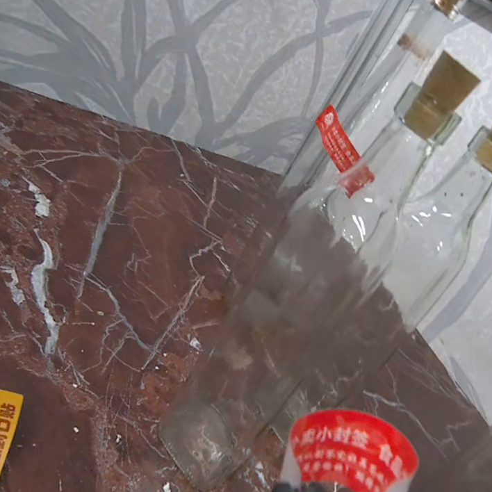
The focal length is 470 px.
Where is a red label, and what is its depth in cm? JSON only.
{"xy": [363, 465], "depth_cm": 10.0}
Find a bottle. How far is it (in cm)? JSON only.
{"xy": [313, 276], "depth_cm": 23.9}
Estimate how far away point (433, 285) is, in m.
0.309
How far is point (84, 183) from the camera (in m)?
0.487
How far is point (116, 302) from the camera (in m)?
0.384
